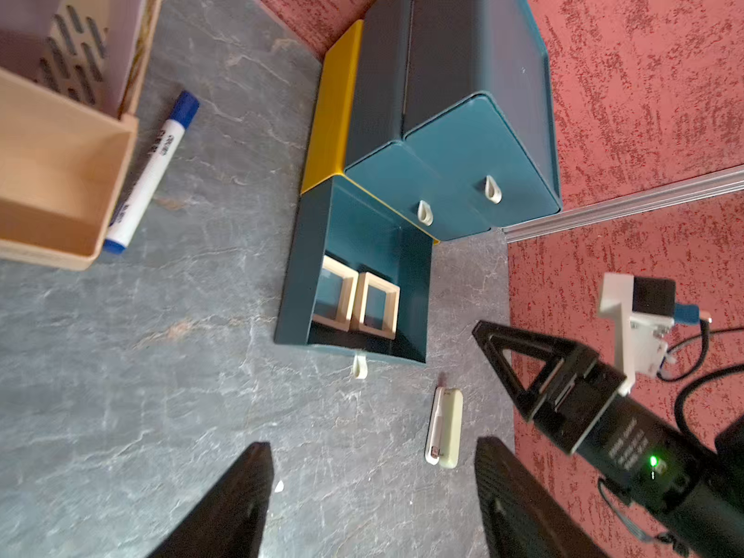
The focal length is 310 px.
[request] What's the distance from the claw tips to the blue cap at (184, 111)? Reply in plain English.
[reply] Straight-line range from the fingertips to the blue cap at (184, 111): 30.2 centimetres.
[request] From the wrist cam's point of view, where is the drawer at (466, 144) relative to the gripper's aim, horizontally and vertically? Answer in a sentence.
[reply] The planar move that aligns the end effector with the drawer at (466, 144) is 7.4 centimetres to the right and 6.3 centimetres up.
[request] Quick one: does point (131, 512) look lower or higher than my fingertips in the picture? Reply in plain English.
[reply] In the picture, point (131, 512) appears lower than the fingertips.
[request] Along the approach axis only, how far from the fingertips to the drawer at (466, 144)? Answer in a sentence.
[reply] The drawer at (466, 144) lies ahead of the gripper tips, along the gripper axis, by 20.6 centimetres.
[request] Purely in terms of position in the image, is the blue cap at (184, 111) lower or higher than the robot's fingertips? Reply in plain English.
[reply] In the image, the blue cap at (184, 111) appears higher than the robot's fingertips.
